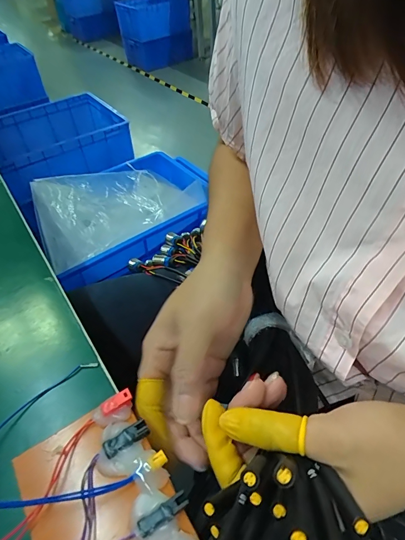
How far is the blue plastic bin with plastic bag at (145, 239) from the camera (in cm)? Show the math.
Endpoints: (57, 276), (206, 176)
Actual size ≈ 42.9 cm
Size in the image = √((206 − 57)² + (276 − 176)²) = 179 px
Focal length ≈ 350 px
Distance from the camera = focal length × actual size ÷ size in the image = 350 × 42.9 ÷ 179 = 83.9 cm
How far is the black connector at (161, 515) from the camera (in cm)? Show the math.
Endpoints: (135, 535), (186, 498)
Actual size ≈ 3.2 cm
Size in the image = √((186 − 135)² + (535 − 498)²) = 63 px
Distance from the camera = focal length × actual size ÷ size in the image = 350 × 3.2 ÷ 63 = 17.8 cm
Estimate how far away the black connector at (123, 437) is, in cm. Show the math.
Endpoints: (104, 452), (146, 425)
Actual size ≈ 2.9 cm
Size in the image = √((146 − 104)² + (452 − 425)²) = 50 px
Distance from the camera = focal length × actual size ÷ size in the image = 350 × 2.9 ÷ 50 = 20.3 cm
